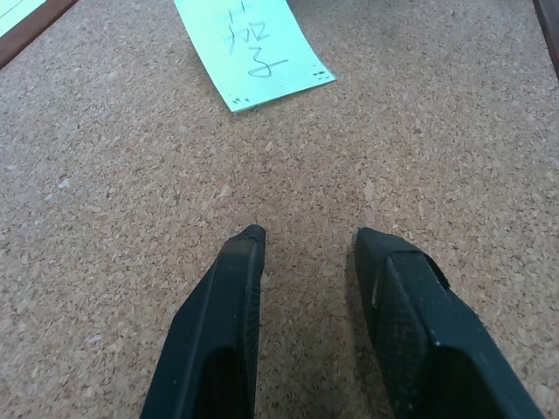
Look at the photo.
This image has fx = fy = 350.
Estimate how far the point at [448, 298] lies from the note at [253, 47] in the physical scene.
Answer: I'd say 0.145 meters.
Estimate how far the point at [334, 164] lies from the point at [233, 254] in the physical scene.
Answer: I'd say 0.061 meters.
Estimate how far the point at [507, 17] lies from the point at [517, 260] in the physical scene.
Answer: I'd say 0.139 meters.
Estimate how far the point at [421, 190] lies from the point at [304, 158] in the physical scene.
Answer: I'd say 0.042 meters.
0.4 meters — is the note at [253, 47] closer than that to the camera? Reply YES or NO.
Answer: YES
